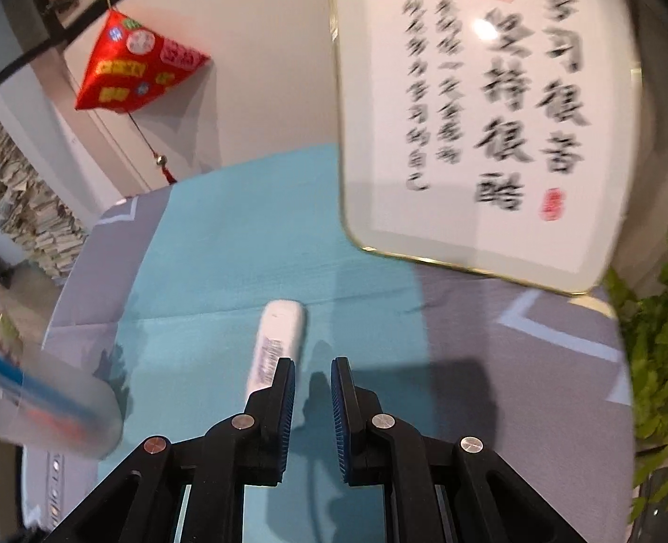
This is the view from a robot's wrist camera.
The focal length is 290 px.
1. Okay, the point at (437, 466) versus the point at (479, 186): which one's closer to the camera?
The point at (437, 466)
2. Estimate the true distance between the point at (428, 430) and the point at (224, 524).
0.125 m
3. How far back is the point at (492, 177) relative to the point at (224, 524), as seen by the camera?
0.106 m
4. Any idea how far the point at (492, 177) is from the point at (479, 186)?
0.010 m
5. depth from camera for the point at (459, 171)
0.150 m
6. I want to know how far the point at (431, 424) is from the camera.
0.135 m
